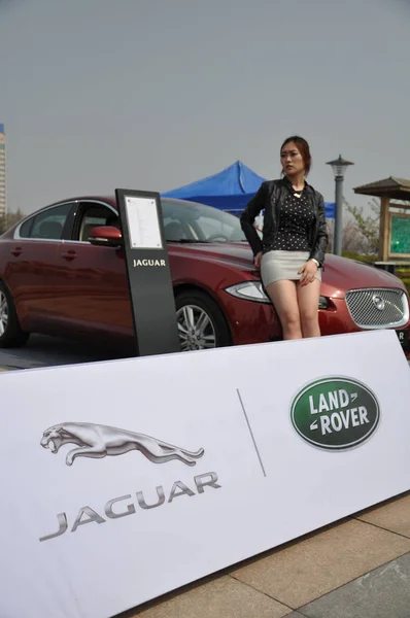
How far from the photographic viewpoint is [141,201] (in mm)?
4492

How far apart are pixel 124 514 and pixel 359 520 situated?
1185mm

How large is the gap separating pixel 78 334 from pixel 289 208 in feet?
8.10

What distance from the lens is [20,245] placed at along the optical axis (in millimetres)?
6574

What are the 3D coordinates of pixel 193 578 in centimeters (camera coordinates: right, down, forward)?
(-4, 85, 216)

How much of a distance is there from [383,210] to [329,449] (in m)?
9.96

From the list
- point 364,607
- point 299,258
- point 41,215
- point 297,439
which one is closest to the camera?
point 364,607

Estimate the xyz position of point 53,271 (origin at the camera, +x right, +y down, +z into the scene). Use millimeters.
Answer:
(-1345, -333, 6102)

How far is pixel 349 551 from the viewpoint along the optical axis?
2.52 m

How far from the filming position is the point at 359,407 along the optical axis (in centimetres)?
299

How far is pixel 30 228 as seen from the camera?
263 inches

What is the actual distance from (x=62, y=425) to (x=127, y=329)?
348 centimetres

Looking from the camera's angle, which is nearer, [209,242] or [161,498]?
[161,498]

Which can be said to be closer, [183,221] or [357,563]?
[357,563]

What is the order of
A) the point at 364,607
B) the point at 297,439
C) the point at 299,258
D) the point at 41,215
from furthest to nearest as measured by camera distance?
1. the point at 41,215
2. the point at 299,258
3. the point at 297,439
4. the point at 364,607

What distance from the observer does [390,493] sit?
9.73 ft

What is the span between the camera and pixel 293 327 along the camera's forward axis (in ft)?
13.7

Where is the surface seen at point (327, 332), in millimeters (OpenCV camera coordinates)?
(819, 156, 4625)

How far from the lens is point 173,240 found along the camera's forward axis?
5.57 meters

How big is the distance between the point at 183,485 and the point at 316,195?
266 cm

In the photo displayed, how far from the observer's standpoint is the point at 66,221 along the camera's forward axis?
245 inches

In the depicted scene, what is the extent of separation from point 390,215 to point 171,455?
10.7 metres

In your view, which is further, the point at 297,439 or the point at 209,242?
the point at 209,242
